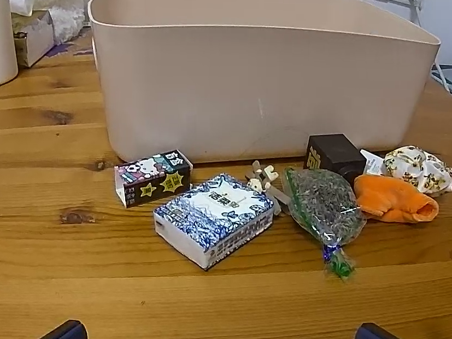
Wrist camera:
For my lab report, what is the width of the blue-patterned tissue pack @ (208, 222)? approximately 6 cm
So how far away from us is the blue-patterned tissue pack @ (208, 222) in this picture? approximately 24 cm
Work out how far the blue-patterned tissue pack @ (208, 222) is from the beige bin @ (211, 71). approximately 10 cm
